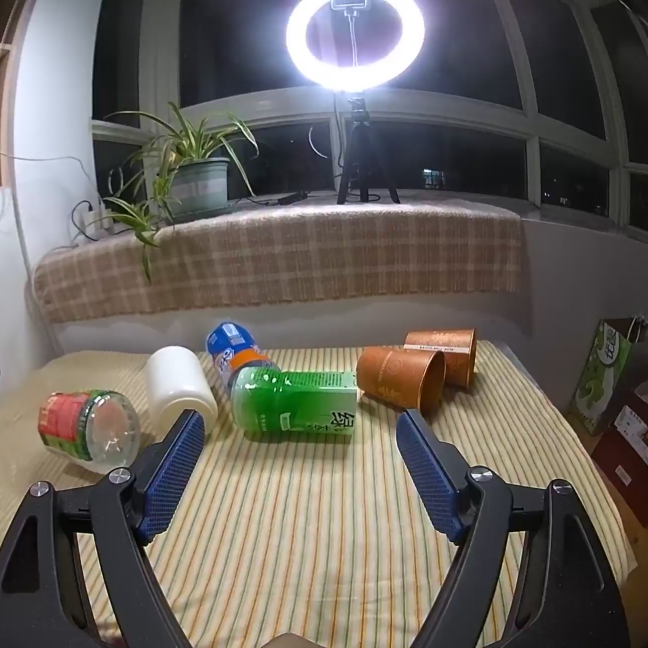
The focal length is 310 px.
the on-screen vertical direction for getting the white cup to the potted plant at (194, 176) is up
toward the white cup, the camera-relative depth direction for the potted plant: closer
Shifting the green bottle at (269, 399) onto where the potted plant at (194, 176) is means going, along the camera's axes, 165 millimetres left, 342 millimetres up and 214 millimetres forward.
